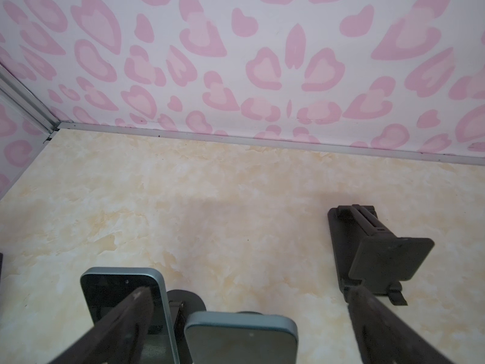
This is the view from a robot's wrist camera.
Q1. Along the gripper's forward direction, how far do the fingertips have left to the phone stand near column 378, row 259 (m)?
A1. Approximately 0.095 m

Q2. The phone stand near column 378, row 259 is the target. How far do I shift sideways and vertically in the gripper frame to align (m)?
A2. Right 0.140 m, down 0.077 m

